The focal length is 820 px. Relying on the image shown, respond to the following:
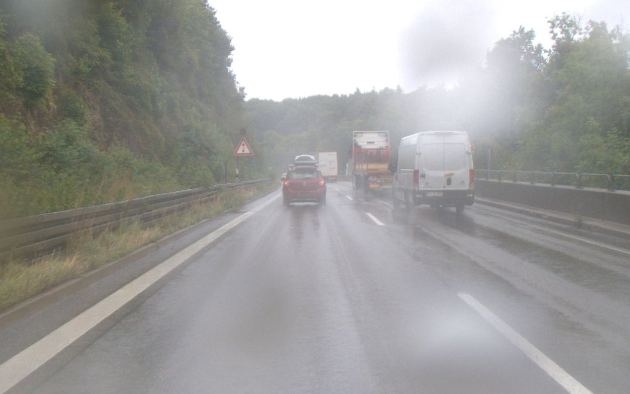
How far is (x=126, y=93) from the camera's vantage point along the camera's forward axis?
4391 cm

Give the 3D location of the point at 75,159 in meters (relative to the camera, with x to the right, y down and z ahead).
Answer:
(-7.78, -1.16, 26.61)

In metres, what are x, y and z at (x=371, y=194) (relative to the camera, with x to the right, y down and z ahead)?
(2.94, -0.12, 42.96)

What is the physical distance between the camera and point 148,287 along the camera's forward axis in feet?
33.8

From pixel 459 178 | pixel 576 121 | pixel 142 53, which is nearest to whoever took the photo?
pixel 459 178

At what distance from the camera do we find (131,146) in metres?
42.3

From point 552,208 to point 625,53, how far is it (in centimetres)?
960

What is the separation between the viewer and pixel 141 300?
365 inches

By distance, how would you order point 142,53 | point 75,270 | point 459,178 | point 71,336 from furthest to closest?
point 142,53, point 459,178, point 75,270, point 71,336

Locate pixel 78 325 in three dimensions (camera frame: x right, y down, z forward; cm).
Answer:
(-225, 116, 785)

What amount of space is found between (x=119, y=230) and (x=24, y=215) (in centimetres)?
477

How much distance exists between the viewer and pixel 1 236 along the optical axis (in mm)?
9540

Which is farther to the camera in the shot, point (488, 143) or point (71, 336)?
point (488, 143)

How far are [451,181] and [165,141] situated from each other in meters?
23.8

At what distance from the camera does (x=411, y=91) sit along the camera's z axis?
166ft

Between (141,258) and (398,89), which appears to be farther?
(398,89)

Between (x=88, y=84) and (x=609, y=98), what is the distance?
24878 mm

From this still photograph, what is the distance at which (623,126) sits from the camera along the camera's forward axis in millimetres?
33583

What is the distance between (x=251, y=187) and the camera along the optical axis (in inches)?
1937

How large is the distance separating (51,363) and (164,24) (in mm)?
55204

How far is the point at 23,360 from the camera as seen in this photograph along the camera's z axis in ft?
21.0

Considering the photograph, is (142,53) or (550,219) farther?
(142,53)

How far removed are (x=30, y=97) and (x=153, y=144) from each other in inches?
675
